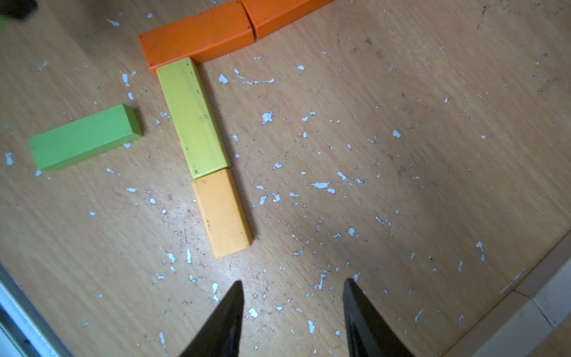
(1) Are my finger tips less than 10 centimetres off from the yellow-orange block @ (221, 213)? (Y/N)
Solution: Y
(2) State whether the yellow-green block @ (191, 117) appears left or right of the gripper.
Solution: Left
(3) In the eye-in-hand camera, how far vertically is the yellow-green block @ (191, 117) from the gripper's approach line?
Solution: 5.6 centimetres up
